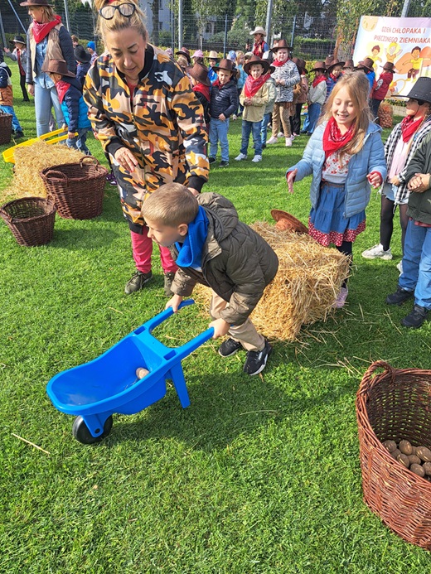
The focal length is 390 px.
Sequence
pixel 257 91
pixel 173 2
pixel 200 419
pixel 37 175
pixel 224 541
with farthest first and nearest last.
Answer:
pixel 173 2 > pixel 257 91 > pixel 37 175 > pixel 200 419 > pixel 224 541

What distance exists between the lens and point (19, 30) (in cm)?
2928

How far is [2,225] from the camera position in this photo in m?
5.48

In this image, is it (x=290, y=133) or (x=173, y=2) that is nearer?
(x=290, y=133)

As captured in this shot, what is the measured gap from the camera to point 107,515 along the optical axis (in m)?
2.24

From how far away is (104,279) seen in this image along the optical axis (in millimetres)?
4391

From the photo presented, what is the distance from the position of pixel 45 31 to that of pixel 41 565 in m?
7.31

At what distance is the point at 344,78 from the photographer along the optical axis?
3094mm

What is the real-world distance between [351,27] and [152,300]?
20393 mm

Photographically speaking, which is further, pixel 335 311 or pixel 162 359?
pixel 335 311

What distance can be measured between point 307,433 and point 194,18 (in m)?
24.2

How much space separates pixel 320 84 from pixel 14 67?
21121mm

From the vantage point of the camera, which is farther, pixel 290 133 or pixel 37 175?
pixel 290 133

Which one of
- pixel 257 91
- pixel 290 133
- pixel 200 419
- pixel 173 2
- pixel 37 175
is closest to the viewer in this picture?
pixel 200 419

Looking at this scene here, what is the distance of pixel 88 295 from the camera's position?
4117 millimetres

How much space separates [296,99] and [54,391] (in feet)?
34.5

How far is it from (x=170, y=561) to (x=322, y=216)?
295cm

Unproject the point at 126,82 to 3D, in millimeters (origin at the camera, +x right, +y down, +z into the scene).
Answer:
(-674, -1550, 2979)

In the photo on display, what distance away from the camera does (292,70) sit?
960 cm

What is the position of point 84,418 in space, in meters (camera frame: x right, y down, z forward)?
(-0.80, 0.80, 2.40)

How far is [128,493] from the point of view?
2.35 meters

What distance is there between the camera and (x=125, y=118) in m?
3.09

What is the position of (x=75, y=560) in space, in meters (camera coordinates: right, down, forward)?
(-0.73, 1.43, 2.05)
